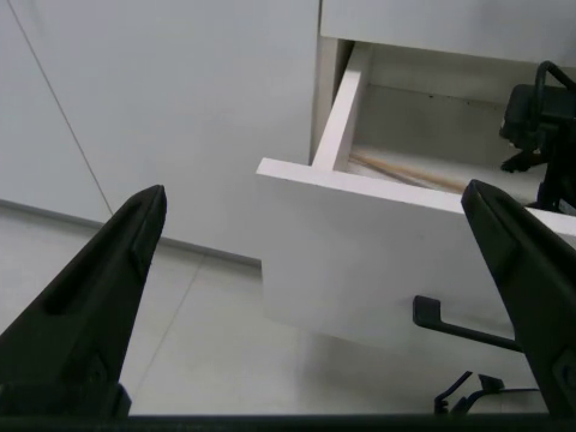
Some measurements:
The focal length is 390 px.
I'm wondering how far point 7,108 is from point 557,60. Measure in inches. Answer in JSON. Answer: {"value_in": 29.4}
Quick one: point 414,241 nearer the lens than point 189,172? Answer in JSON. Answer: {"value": true}
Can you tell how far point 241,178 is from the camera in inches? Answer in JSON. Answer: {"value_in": 23.2}
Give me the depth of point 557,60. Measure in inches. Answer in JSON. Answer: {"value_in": 14.8}
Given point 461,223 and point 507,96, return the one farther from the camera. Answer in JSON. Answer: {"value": "point 507,96"}
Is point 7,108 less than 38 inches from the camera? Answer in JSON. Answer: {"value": true}
